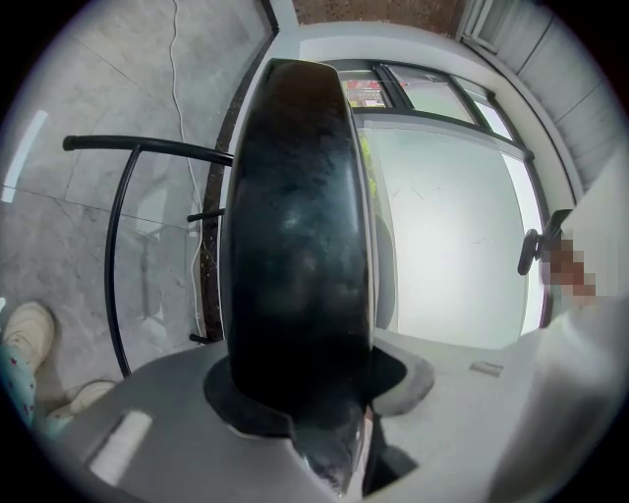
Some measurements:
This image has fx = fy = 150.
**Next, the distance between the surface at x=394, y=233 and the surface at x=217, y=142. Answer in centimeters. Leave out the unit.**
95.4

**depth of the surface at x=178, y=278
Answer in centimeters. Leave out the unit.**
38.0

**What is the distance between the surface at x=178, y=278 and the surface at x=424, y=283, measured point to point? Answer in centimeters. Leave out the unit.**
103.6

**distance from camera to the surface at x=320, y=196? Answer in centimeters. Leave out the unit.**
6.8

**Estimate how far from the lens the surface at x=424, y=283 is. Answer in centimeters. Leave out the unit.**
65.0

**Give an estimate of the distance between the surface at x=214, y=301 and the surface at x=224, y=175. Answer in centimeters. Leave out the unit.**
46.6

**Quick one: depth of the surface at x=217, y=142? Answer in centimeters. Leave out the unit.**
50.8

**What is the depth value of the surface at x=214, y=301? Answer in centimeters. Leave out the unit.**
44.7

